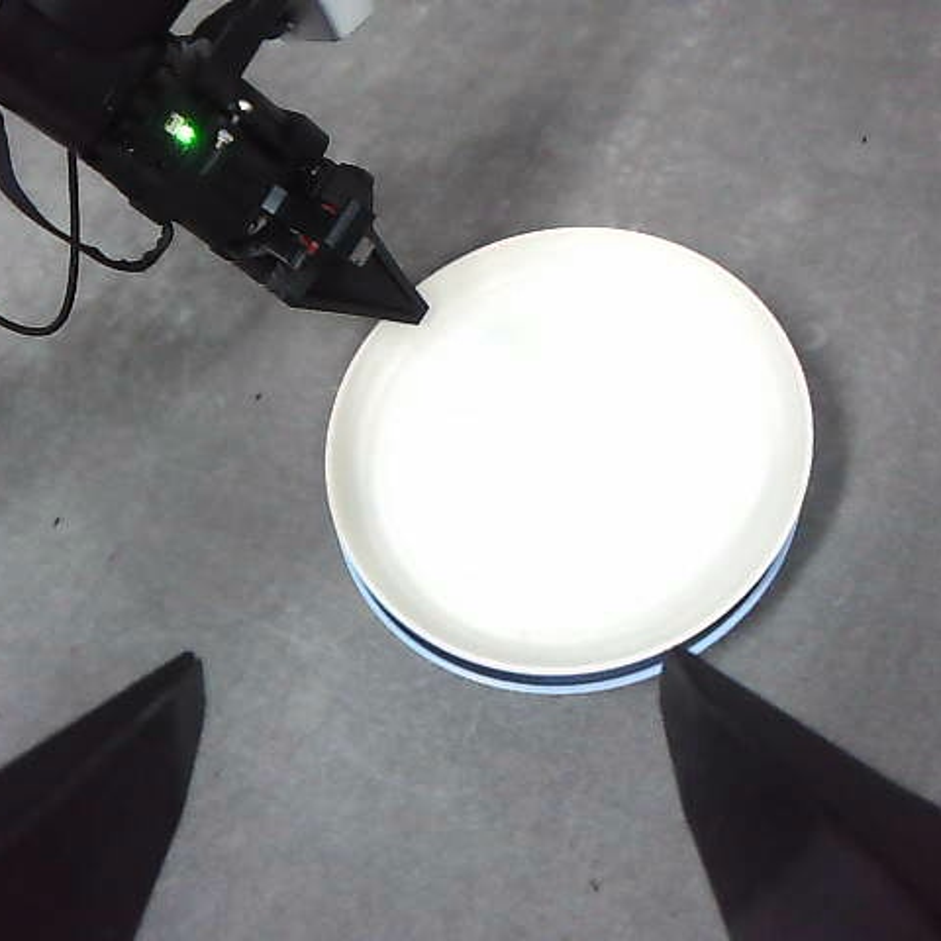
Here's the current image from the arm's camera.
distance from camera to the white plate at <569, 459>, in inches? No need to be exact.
roughly 16 inches
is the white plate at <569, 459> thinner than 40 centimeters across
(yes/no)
yes
